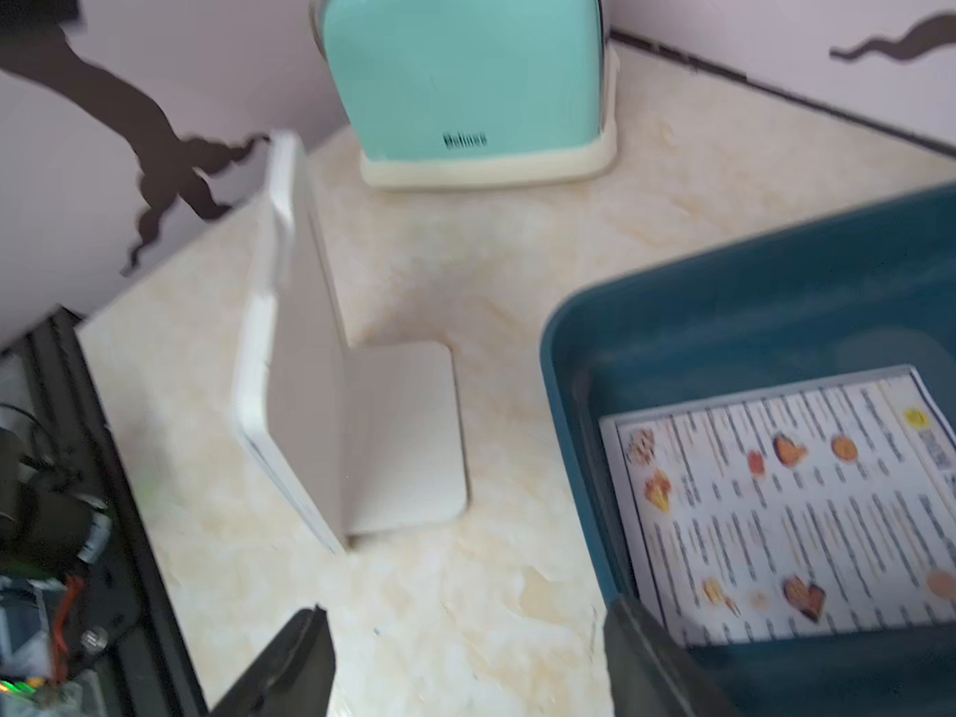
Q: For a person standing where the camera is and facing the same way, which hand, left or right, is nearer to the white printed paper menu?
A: right
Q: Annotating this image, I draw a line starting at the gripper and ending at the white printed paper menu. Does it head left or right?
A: right
